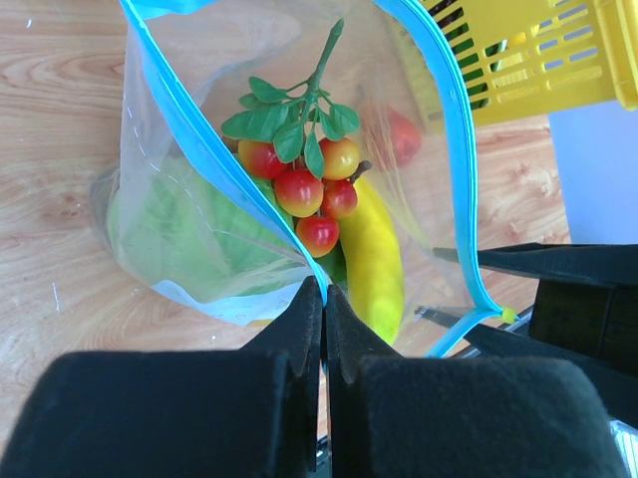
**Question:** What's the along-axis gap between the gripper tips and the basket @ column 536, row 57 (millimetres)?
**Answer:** About 256 millimetres along the axis.

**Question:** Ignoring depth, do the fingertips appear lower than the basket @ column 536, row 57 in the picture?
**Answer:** Yep.

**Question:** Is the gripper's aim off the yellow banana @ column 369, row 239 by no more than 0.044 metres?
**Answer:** nope

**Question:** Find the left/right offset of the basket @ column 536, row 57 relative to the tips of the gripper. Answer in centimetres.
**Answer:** Just about 17.7 centimetres to the right.

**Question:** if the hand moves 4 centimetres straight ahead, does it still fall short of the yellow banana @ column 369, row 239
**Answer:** yep

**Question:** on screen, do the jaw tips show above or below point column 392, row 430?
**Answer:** The jaw tips appear above point column 392, row 430 in the image.

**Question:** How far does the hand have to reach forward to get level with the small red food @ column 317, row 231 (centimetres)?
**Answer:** The small red food @ column 317, row 231 is 6.2 centimetres ahead.

